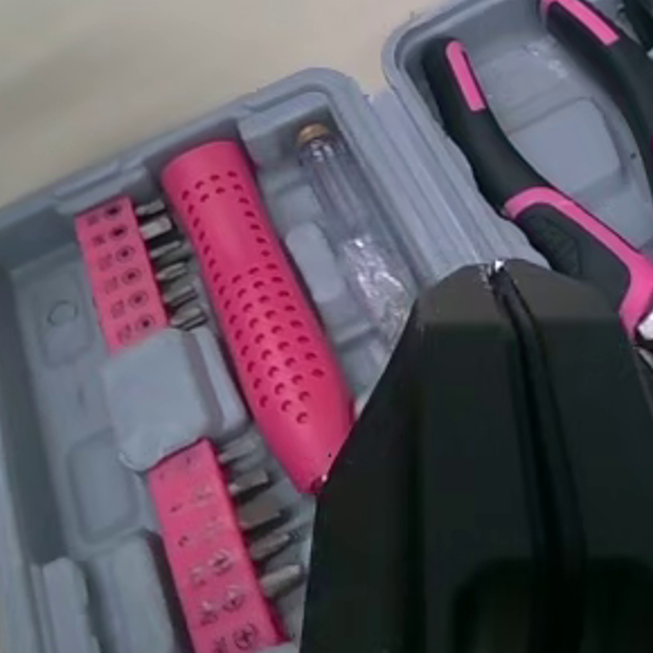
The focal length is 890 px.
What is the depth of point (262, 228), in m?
0.229
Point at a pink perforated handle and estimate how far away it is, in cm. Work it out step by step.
Pixel: (296, 390)
Endpoints: (224, 333), (306, 297)
Size in pixels = sqrt((306 - 224)**2 + (333 - 297)**2) = 90 px
True size ~ 2.1 cm
Depth = focal length * true size / size in pixels = 890 * 2.1 / 90 = 20.8 cm
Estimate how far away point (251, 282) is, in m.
0.217
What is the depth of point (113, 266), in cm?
22.9
